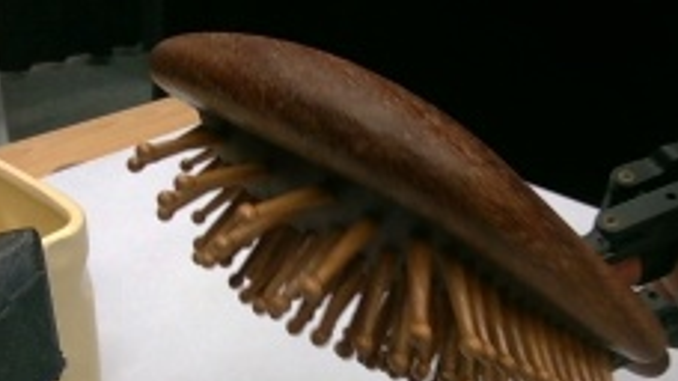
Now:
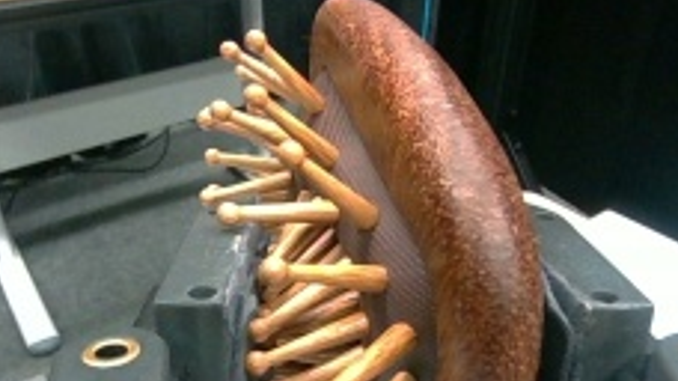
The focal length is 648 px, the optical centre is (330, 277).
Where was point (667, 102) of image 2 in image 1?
[374, 48]
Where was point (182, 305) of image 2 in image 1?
moved
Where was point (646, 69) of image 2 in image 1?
[355, 19]
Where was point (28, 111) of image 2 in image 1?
out of view
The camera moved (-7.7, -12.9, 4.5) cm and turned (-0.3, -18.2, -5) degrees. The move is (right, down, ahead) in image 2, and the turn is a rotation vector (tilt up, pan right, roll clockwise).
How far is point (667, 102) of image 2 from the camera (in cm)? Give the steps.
Match in image 1: (374, 48)
Lens distortion: small
With the camera's turn undone = (374, 48) rotated by (0.3, 18.2, 5) degrees = (616, 40)
Shift in y = 40 - 102 = -62 px
Pixels from centre = 40 - 277 = -237 px
Depth = (focal length · move down - pixels from centre · move ahead) / shift = (648 · (-12.9) - (-237) · 4.5) / (-62) = (-8359.2 - (-1066.5)) / (-62) = -7292.7 / (-62) = 117.6 cm
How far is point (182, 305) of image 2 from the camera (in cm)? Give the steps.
Match in image 1: it moved, so can't triangulate
Estimated depth ≈ 8.2 cm
